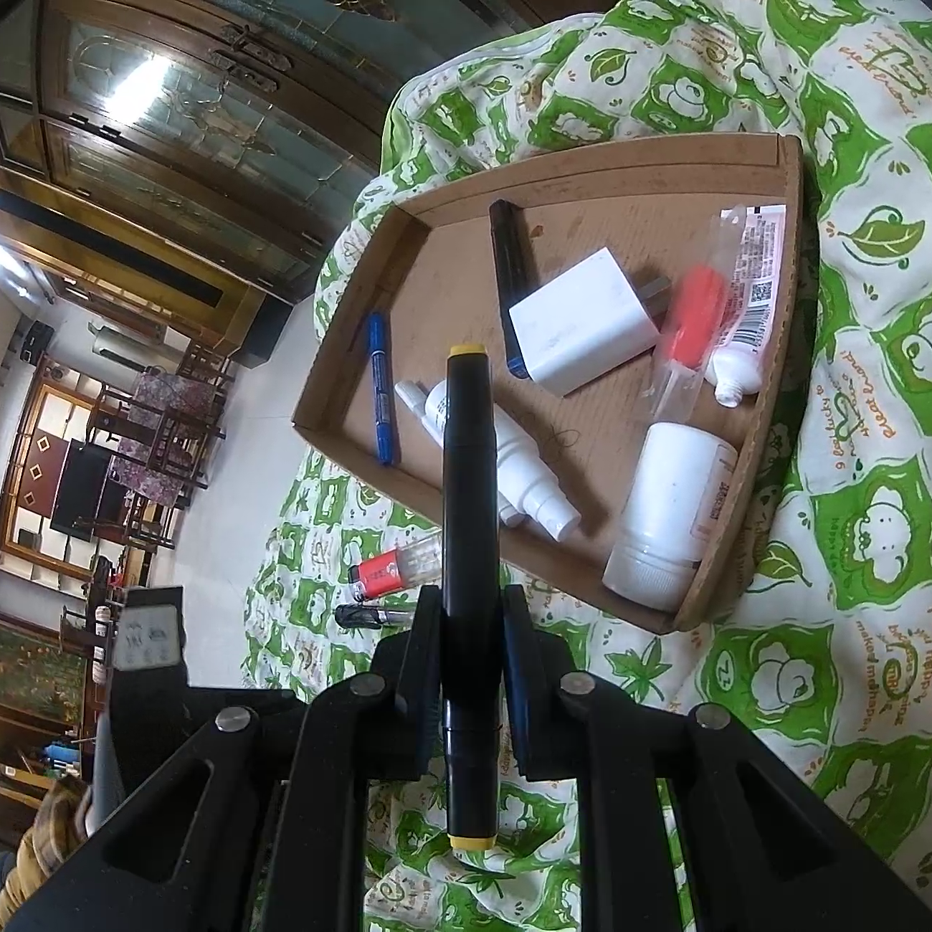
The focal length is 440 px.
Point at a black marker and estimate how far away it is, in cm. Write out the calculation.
Pixel: (469, 502)
Edges: (443, 598), (500, 598)
Span in the image = 500 − 443 = 57 px
True span ≈ 1.4 cm
Depth = focal length × true span ÷ span in the image = 440 × 1.4 ÷ 57 = 10.8 cm
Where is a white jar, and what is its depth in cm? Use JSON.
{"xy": [671, 502], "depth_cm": 12.7}
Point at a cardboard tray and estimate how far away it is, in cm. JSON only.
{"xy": [598, 448], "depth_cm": 18.0}
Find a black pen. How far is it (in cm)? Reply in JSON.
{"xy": [513, 259], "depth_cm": 23.2}
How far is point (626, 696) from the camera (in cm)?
7.2
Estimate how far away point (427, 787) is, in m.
0.19
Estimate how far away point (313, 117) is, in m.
0.99
